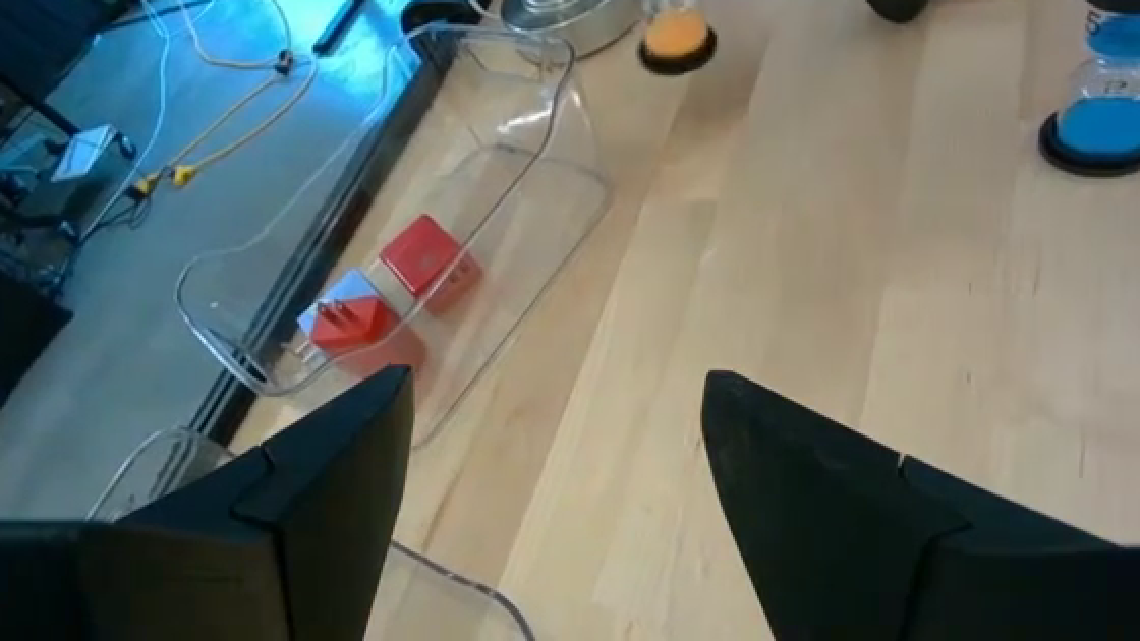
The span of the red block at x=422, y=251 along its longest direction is 2.5 in.
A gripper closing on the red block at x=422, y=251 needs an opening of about 1.7 in.
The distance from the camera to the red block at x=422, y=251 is 17.6 in.
